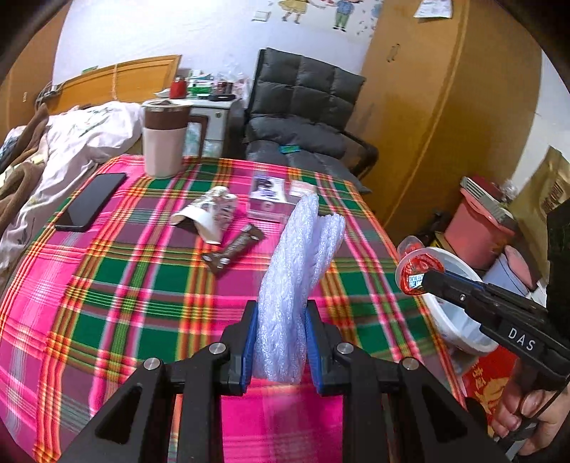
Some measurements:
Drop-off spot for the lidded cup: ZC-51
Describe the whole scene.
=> A table with a bright plaid cloth stands in a room, with a flat black object, a lidded cup, a crumpled piece of paper and some other small things on it. Black gripper parts reach in from the bottom and the right, near a piece of white foam netting and a red round item. Behind the table are a dark padded chair, a bed with a wooden headboard and a tall brown cabinet.
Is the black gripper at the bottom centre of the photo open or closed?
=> It is open, with its two fingers apart.
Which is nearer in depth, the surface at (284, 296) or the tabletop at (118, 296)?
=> The surface at (284, 296)
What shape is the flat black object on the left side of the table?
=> A rectangle with rounded corners
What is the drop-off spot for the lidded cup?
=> The drop-off spot for the lidded cup is ZC-51.
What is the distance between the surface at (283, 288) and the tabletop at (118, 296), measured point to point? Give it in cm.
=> 17.6 centimeters
